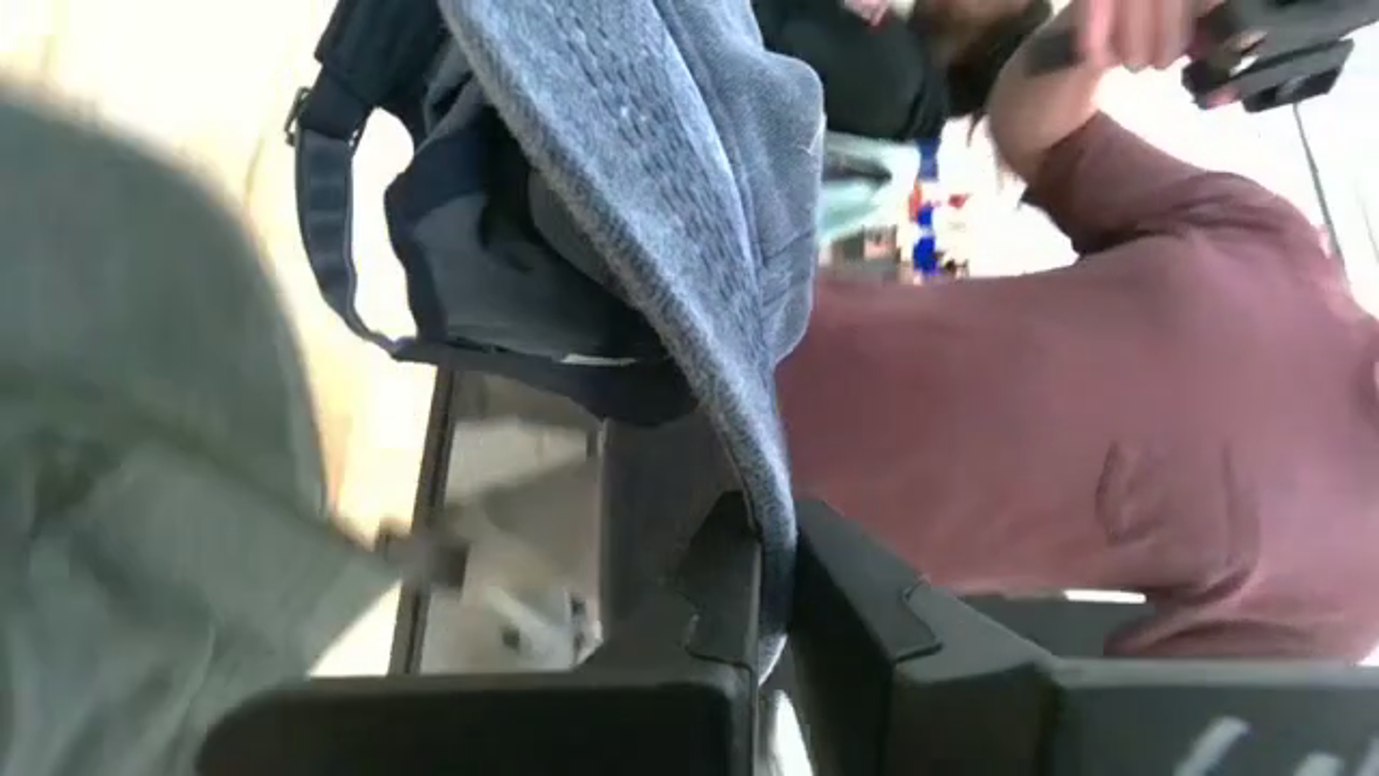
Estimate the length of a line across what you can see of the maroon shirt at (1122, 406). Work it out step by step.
Actual size ≈ 46.9 cm
Endpoints: (1042, 589), (1225, 175)
Apparent size = √((1225 − 1042)² + (589 − 175)²) = 453 px
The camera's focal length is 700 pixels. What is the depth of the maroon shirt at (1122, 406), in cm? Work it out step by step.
Distance from the camera = focal length × actual size / apparent size = 700 × 46.9 / 453 = 72.5 cm
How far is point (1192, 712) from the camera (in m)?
0.035
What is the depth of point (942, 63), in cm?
135.4
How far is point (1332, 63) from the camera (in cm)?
46.9
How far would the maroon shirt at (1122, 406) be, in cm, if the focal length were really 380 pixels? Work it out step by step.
Distance from the camera = focal length × actual size / apparent size = 380 × 46.9 / 453 = 39.3 cm
